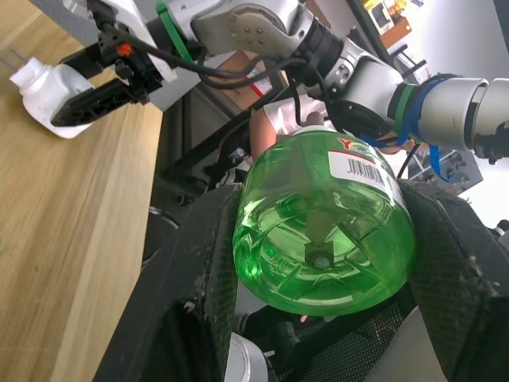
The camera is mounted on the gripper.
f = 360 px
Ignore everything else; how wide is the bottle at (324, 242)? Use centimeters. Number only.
4.0
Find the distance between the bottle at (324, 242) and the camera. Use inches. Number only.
3.2
